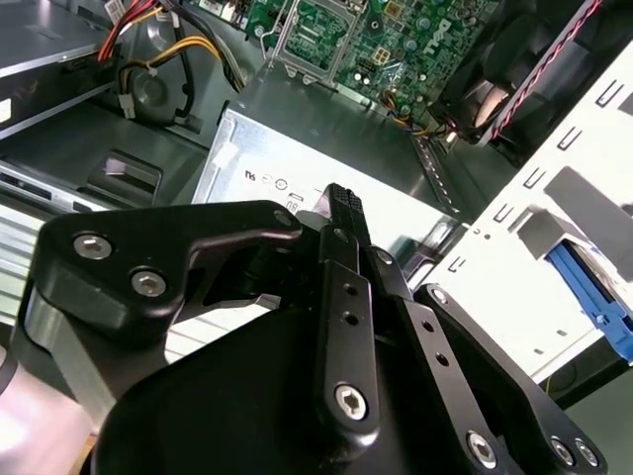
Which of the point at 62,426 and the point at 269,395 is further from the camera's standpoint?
the point at 62,426

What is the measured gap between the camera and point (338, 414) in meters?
0.060

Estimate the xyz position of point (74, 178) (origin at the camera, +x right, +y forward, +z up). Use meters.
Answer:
(-0.147, 0.237, 0.035)

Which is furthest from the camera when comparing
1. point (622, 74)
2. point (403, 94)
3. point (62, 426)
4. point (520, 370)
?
point (62, 426)

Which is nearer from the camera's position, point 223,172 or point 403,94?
point 223,172

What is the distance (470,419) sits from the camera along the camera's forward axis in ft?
0.231

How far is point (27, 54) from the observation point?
0.713 ft

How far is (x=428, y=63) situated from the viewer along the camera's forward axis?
11.88 inches

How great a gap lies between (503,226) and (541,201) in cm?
21.6

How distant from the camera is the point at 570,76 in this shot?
0.559 feet

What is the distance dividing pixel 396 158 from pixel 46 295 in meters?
0.220

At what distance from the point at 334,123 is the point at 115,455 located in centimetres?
23.0

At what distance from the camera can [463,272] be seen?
220 millimetres

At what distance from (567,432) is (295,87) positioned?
0.822ft

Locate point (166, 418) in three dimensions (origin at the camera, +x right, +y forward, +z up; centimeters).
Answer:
(-2.2, 5.7, -2.7)

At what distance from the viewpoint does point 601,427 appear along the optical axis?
170.6 cm

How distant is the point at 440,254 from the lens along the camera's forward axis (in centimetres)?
22.1

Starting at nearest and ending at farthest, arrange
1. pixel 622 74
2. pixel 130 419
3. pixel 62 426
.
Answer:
1. pixel 130 419
2. pixel 622 74
3. pixel 62 426

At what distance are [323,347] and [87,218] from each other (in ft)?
0.176

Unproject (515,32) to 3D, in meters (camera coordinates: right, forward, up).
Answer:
(0.106, 0.205, 0.108)

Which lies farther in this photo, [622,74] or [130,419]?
[622,74]

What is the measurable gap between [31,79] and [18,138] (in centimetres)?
4.8

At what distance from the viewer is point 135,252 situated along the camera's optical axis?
0.249ft
